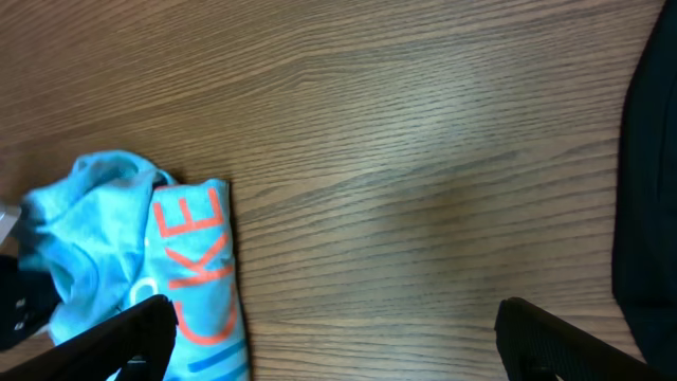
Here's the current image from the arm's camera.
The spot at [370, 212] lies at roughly 277 millimetres from the camera.
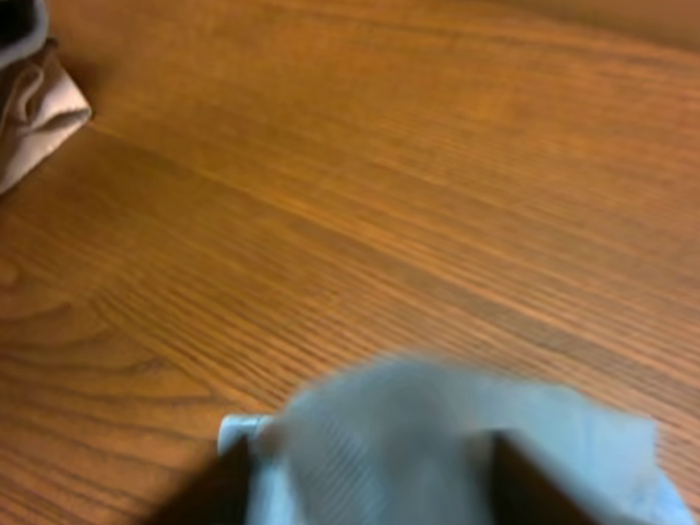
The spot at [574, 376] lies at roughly 199 millimetres from the camera.
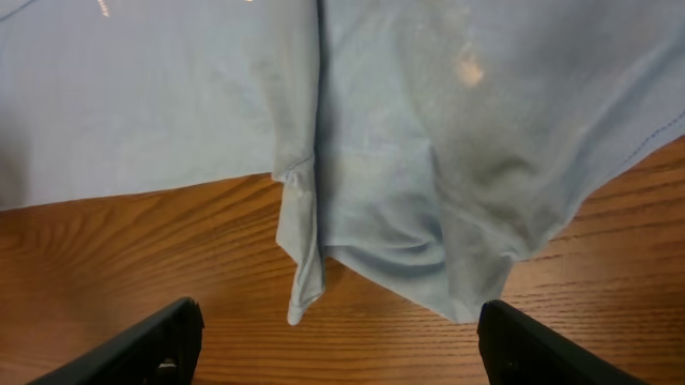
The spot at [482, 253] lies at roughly 188 millimetres from the camera.
